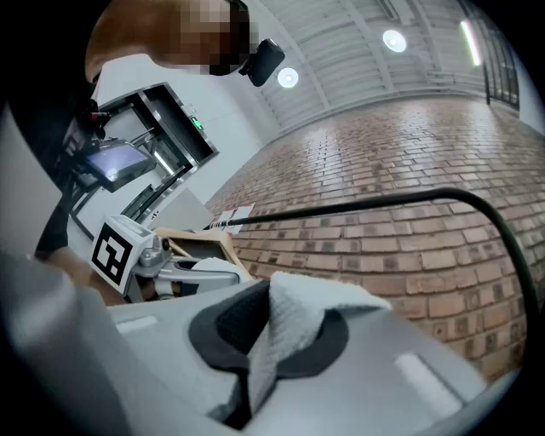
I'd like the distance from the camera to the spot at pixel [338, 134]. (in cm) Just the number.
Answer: 123.7
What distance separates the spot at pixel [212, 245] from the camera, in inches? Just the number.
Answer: 18.7
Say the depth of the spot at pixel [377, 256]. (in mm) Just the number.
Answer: 314
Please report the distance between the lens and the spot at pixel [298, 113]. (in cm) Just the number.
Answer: 287.4
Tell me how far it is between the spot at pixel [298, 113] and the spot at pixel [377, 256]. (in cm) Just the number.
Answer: 389.0
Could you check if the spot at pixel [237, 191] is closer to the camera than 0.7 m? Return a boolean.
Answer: False
